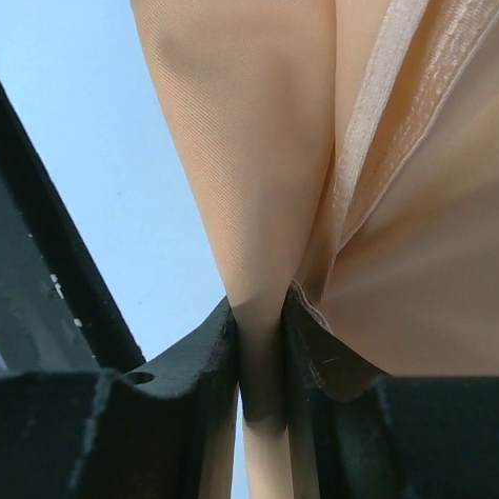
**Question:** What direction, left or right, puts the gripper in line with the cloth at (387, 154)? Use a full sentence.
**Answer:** To center on the cloth, the arm must translate right.

